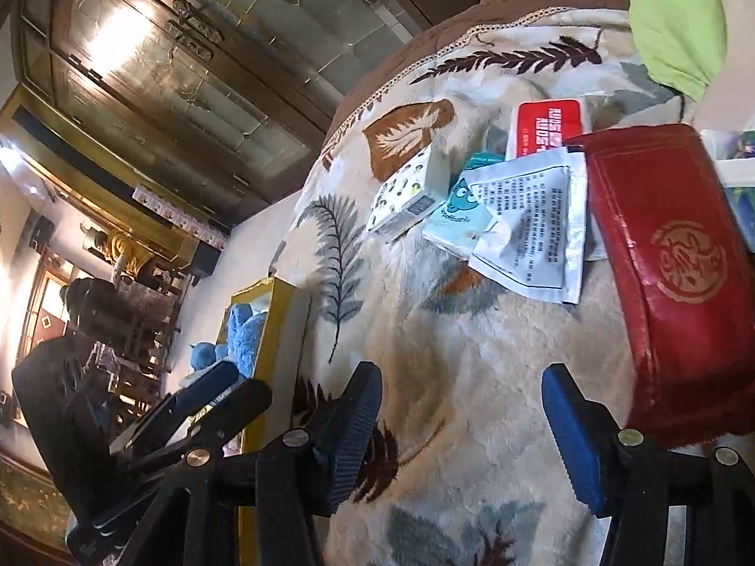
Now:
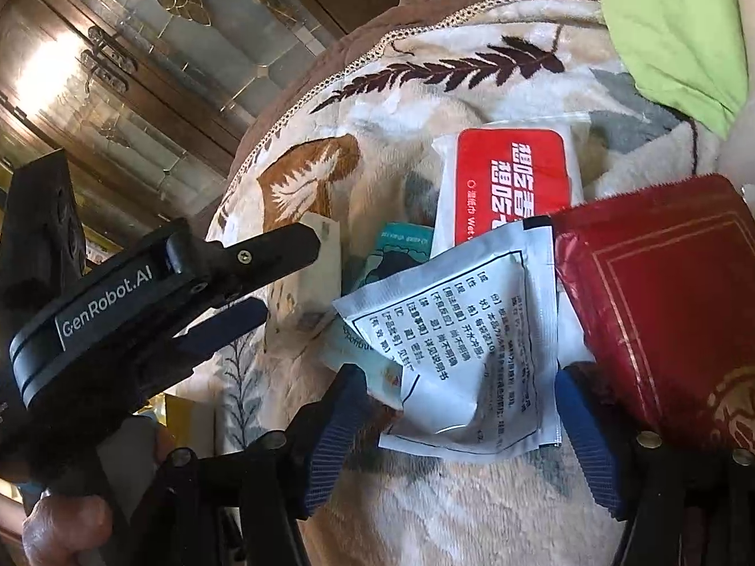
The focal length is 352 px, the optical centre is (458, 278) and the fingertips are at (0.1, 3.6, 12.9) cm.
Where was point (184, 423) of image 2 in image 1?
[285, 303]
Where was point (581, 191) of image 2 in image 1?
[590, 130]
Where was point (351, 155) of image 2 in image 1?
[448, 112]
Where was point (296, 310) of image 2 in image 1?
[421, 192]
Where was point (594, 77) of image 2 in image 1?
[621, 67]
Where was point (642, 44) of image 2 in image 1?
[651, 42]
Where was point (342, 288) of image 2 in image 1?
[449, 186]
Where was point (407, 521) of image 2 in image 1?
[466, 346]
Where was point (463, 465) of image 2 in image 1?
[511, 298]
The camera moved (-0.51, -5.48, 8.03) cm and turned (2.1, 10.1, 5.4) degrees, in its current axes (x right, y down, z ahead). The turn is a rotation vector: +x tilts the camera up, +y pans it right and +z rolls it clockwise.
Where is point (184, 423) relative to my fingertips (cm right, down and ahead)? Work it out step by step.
Match in image 1: (285, 303)
Lens distortion: too large to triangulate
Depth by eye ≈ 17.8 cm
Right of the camera ≈ -19.6 cm
Down from the camera ≈ 10.4 cm
Offset = (right, down, depth) − fingertips = (-19.6, 10.4, 17.8) − (0.1, 3.6, 12.9) = (-19.7, 6.8, 4.9) cm
Between the fingers? no
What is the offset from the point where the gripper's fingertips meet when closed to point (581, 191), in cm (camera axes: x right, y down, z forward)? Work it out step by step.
Match in image 1: (590, 130)
Lens distortion: too large to triangulate
Depth by eye ≈ 11.4 cm
Right of the camera ≈ 4.3 cm
Down from the camera ≈ -3.0 cm
Offset = (right, down, depth) − fingertips = (4.3, -3.0, 11.4) − (0.1, 3.6, 12.9) = (4.2, -6.6, -1.5) cm
Between the fingers? no
